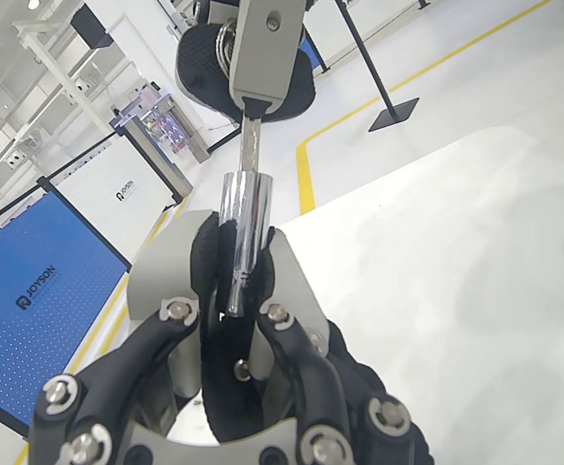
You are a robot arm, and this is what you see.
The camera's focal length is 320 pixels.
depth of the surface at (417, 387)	32.2 centimeters.
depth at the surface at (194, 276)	9.1 centimeters.
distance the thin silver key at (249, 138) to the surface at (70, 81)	621.0 centimeters.
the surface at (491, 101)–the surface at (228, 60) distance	222.5 centimeters.
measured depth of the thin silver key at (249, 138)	12.5 centimeters.
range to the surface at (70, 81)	463.3 centimeters.
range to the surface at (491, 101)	192.6 centimeters.
